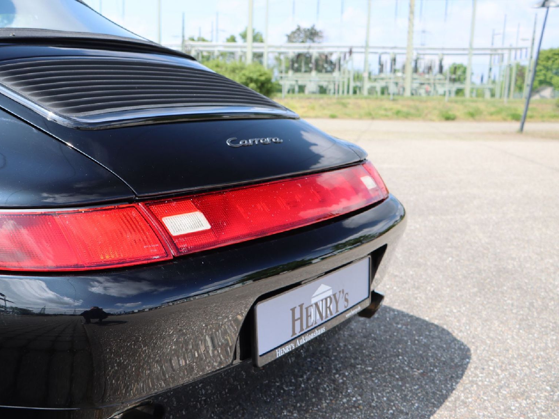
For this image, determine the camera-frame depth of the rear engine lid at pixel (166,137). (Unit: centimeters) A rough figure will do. Approx. 173cm
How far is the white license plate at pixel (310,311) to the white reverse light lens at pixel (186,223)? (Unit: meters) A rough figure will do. Approx. 0.45m
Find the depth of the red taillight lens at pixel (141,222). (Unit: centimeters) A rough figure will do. Approx. 158cm
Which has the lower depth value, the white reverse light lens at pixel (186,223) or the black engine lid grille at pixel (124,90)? The white reverse light lens
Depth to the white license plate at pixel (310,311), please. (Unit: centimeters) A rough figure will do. Approx. 188cm
